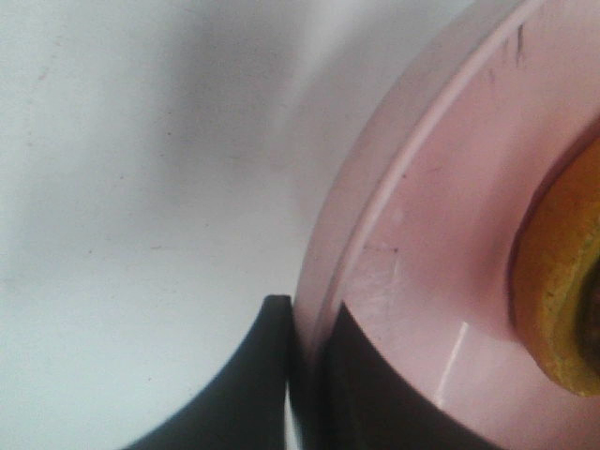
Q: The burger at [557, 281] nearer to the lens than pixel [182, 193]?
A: Yes
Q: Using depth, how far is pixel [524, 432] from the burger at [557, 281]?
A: It's about 56 mm.
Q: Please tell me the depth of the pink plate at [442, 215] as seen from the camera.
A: 118 mm or so.
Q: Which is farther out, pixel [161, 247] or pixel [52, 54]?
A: Pixel [161, 247], by depth.
